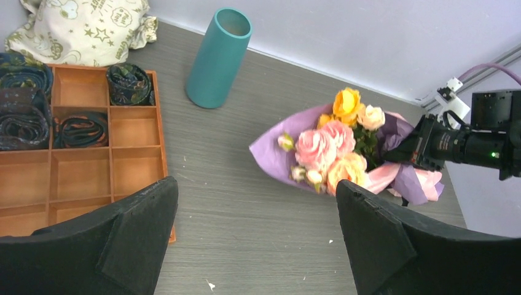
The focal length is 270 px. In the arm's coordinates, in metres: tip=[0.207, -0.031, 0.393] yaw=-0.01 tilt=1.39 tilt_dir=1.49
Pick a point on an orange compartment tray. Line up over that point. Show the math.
Orange compartment tray: pixel (58, 182)
Spot straight below the gripper: (173, 256)
Gap right in the image ~ -0.203 m
Gap up in the image ~ 0.104 m
Image right, in the arm's axes = (cos(yaw), sin(yaw)) = (cos(-0.01), sin(-0.01)) = (1.000, -0.010)
Image up, in the arm's axes = (-sin(yaw), cos(yaw)) = (0.010, 1.000)
Move = gap right * image right + gap up * image up = -0.203 * (1.000, -0.010) + 0.104 * (0.010, 1.000) = (-0.202, 0.106) m
Target = tip + move = (0.207, -0.031) + (-0.202, 0.106) = (0.005, 0.075) m
Length of the move = sqrt((-0.202)**2 + 0.106**2) = 0.228 m
Lined up to begin with (within 0.02 m)? 0.228 >= 0.02, so no
